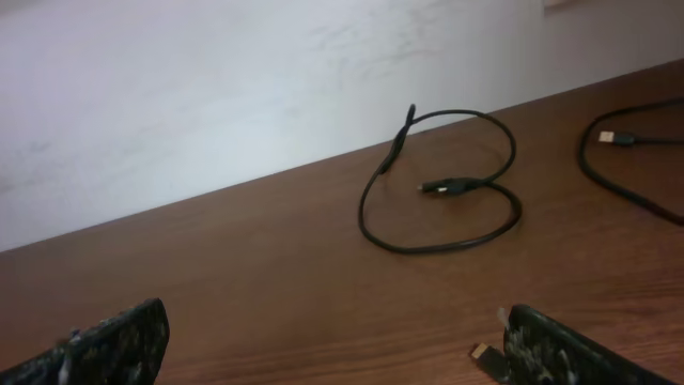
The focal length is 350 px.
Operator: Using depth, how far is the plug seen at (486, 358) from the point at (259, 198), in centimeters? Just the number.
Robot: 42.0
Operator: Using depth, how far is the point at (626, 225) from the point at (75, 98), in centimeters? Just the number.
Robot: 77.0
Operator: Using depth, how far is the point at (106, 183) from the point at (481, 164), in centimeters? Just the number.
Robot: 65.9
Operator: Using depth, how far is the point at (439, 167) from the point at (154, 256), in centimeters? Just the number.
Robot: 43.7
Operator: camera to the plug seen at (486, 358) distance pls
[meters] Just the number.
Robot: 0.243
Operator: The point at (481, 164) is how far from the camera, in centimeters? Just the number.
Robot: 46.4
